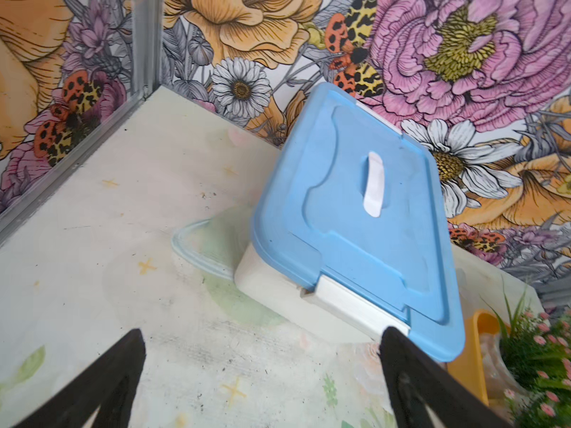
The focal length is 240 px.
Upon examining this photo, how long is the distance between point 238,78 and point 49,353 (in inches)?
19.34

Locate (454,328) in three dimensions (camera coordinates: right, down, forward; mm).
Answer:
(163, 104, 252)

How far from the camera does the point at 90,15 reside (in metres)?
0.305

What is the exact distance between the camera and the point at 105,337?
0.259 metres

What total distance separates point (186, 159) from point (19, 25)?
0.775ft

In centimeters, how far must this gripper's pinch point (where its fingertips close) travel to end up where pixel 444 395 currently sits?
5.7

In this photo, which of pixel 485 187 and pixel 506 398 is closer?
pixel 506 398

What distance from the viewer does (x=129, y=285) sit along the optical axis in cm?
29.1

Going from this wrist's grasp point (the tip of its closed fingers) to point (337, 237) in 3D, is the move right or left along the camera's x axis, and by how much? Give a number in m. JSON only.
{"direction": "right", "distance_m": 0.058}

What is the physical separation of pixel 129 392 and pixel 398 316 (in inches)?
8.60

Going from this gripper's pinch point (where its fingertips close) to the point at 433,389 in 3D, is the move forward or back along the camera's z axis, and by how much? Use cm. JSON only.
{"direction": "back", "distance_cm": 2.0}

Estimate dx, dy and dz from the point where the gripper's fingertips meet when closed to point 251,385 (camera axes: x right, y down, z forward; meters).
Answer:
(-0.037, 0.154, 0.208)

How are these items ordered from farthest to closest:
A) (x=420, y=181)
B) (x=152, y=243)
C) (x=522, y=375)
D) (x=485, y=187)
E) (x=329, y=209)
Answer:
(x=485, y=187) → (x=522, y=375) → (x=420, y=181) → (x=152, y=243) → (x=329, y=209)

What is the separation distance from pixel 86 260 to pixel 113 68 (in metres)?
0.318

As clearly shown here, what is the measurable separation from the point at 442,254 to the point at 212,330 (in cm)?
29.9

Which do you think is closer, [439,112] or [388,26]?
[388,26]

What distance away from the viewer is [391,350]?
98 mm

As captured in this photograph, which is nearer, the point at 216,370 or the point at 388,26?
the point at 216,370

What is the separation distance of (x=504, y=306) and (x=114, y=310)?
32.96 inches

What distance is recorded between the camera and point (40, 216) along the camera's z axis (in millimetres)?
279

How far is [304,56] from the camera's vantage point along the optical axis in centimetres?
43.5

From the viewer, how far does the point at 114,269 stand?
0.958 feet

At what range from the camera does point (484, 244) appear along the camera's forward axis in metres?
0.700

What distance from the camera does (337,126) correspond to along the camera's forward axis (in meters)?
0.347

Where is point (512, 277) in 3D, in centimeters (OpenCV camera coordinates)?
(62.2, 16.3, 72.2)

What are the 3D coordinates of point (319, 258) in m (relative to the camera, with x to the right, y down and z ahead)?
(0.029, 0.036, 0.217)

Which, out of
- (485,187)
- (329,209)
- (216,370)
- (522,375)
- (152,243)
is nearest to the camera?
(329,209)
